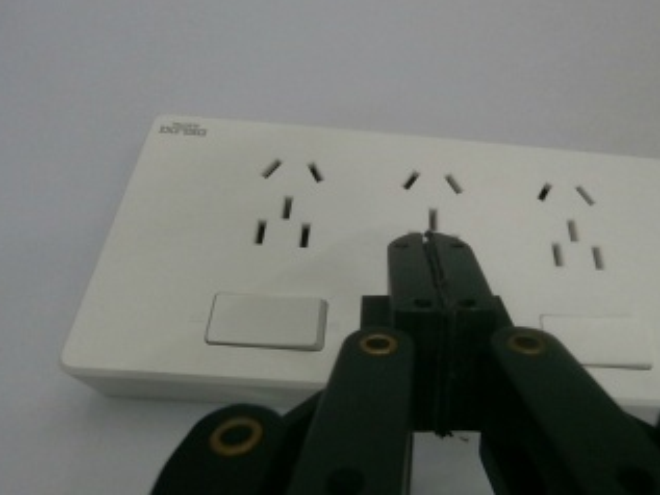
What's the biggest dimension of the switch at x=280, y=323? 1.1 inches.
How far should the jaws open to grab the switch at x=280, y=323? 0.5 inches.
